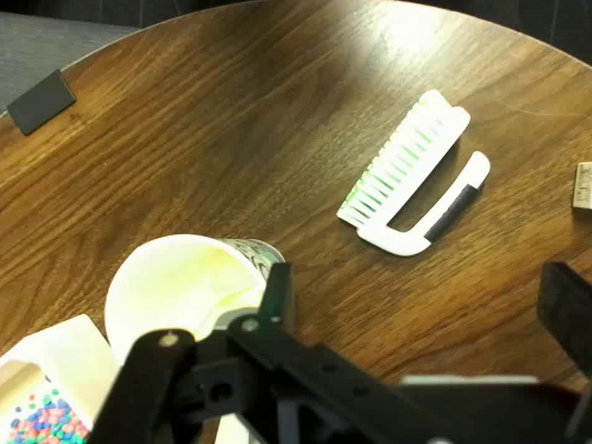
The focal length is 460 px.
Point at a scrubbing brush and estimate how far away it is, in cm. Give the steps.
Location: (432, 126)
Edges: (374, 244), (469, 117)
Apparent span = √((469 - 374)² + (244 - 117)²) = 159 px
Real span ≈ 10.7 cm
Depth = focal length · real span / apparent span = 460 · 10.7 / 159 = 31.0 cm
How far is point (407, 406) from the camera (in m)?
0.078
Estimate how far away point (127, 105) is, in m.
0.344
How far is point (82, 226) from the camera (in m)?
0.353
